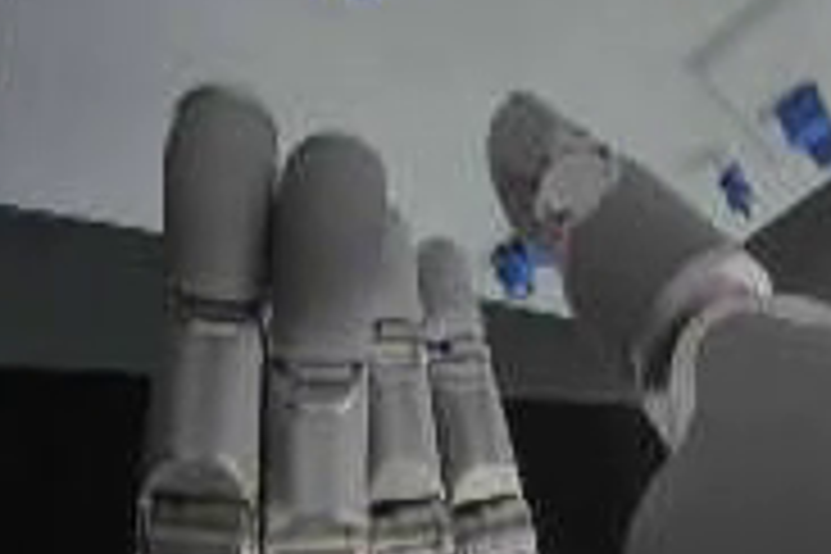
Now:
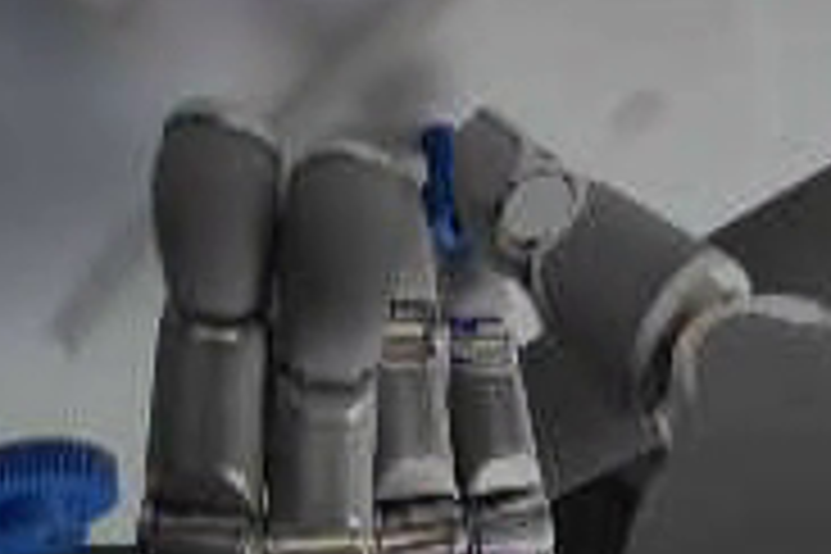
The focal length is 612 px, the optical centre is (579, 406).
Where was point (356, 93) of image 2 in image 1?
out of view
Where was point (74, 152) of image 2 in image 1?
out of view
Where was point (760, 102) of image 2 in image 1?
out of view
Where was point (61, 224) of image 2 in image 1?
out of view
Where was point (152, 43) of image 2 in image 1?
out of view
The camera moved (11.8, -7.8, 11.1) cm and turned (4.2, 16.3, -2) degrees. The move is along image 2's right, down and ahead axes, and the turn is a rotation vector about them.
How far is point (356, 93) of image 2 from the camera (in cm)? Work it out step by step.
Match in image 1: out of view, so can't triangulate
Depth by eye ≈ 10.8 cm
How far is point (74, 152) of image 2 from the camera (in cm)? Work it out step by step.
Match in image 1: out of view, so can't triangulate
Depth by eye ≈ 8.9 cm
